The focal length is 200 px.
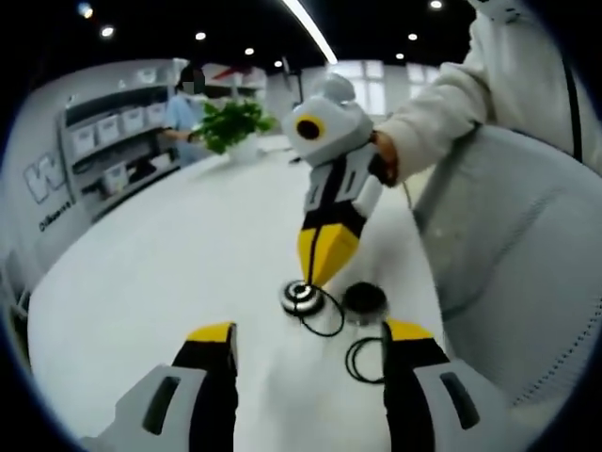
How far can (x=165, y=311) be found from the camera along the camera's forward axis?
0.618 feet

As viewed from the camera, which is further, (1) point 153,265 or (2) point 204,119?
(2) point 204,119

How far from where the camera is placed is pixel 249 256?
0.885 feet

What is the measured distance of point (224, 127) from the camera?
0.697m

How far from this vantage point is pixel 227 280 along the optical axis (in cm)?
23.3

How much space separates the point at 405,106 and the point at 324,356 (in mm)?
342

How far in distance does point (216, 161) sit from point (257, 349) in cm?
114.8

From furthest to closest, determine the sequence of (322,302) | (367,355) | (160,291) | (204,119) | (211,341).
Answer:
(204,119) > (160,291) > (322,302) > (367,355) > (211,341)

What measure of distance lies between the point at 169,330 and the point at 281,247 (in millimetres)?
188

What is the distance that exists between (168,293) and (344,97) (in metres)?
0.308

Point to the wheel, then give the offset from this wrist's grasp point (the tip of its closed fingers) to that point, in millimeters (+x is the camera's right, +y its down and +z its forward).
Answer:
(301, 297), offset (-7, 4, 66)

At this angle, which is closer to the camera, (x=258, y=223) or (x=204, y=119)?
(x=258, y=223)

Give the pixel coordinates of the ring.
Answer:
(324,319)

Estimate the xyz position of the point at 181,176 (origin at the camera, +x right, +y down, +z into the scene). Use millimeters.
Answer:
(-654, -289, 882)

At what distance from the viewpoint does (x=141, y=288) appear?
22.1cm

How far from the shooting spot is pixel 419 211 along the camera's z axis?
32.4 cm

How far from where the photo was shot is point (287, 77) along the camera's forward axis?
164.6 centimetres

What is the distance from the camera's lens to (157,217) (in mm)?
446

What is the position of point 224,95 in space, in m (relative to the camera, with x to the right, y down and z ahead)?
(-1.453, -2.445, 2.784)
